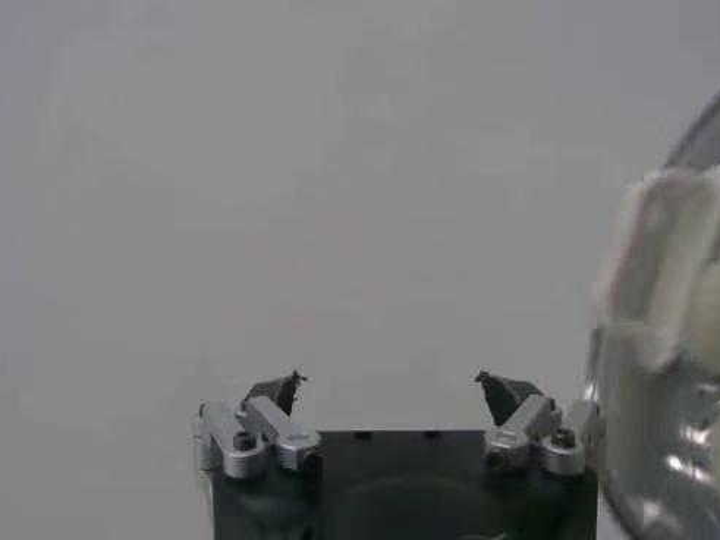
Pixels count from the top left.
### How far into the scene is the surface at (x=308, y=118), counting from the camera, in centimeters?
about 57.7 centimetres

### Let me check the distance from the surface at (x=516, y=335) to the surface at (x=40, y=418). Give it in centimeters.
about 60.2 centimetres

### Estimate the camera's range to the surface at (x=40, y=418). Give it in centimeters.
about 60.6 centimetres

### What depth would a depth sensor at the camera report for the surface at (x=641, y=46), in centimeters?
about 55.4 centimetres

